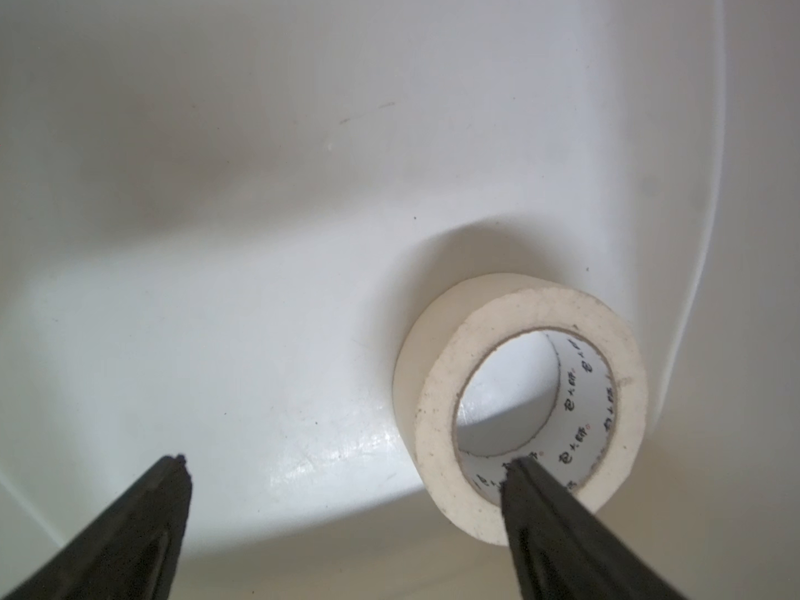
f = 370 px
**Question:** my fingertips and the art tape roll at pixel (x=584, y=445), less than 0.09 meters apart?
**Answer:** no

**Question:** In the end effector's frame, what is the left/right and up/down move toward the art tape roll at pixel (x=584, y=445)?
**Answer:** 0.118 meters right / 0.071 meters down

